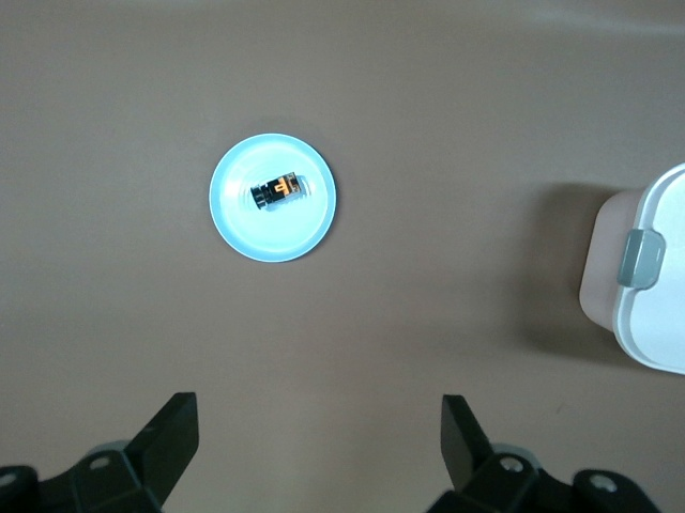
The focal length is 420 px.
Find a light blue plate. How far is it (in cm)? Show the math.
Pixel: (279, 232)
Edge pixels: (272, 134), (272, 261)
Span in pixels = 261 − 134 = 127 px
Physical span ≈ 18.4 cm
Depth = focal length × physical span ÷ span in pixels = 420 × 18.4 ÷ 127 = 60.9 cm
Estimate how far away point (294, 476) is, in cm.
65.7
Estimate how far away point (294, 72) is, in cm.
60.0
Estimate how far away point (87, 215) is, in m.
0.631
